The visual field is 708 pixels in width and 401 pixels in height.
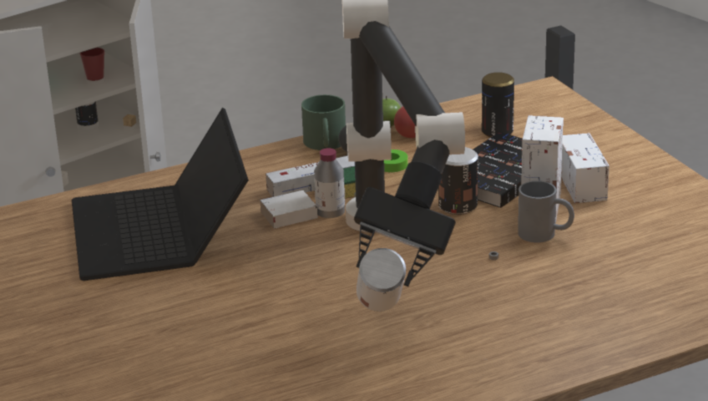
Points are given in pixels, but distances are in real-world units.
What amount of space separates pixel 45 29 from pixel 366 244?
7.256 ft

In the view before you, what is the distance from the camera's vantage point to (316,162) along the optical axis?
311.7 cm

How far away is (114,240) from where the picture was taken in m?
2.841

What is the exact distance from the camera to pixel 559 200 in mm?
2781

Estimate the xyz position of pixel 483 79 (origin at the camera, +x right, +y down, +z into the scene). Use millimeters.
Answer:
(264, -245, 3152)

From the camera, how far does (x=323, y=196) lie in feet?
9.495

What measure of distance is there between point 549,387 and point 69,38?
7.841 ft

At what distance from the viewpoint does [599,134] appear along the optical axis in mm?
3190

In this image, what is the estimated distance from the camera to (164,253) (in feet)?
9.157

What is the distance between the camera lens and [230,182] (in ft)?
9.058

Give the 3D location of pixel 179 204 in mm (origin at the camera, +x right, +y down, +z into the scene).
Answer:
(-333, 7, 2955)

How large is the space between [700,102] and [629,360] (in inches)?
122.44

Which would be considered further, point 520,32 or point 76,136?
point 520,32

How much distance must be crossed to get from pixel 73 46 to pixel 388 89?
155.1cm

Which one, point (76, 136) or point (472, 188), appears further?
point (76, 136)

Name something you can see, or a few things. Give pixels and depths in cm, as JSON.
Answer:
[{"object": "laptop", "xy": [161, 214], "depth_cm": 292.0}, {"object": "can", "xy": [498, 104], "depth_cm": 314.7}]

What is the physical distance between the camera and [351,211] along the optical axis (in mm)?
2861
